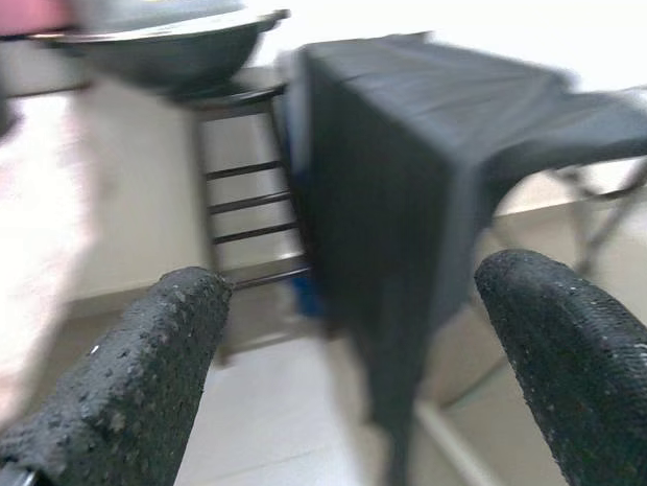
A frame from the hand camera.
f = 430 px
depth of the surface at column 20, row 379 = 44.2 cm
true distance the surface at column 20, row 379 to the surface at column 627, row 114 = 65.3 cm
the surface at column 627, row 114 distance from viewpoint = 39.4 cm
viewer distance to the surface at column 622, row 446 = 5.9 cm
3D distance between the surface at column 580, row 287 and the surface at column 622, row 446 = 2.6 cm
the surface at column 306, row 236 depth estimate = 95.0 cm
